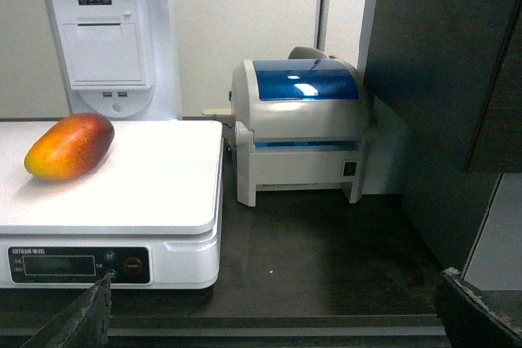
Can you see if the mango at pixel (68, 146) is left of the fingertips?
yes
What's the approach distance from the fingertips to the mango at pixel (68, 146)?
around 30.3 centimeters
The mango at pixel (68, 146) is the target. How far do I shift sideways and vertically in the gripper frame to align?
18.3 centimeters left and 8.7 centimeters down
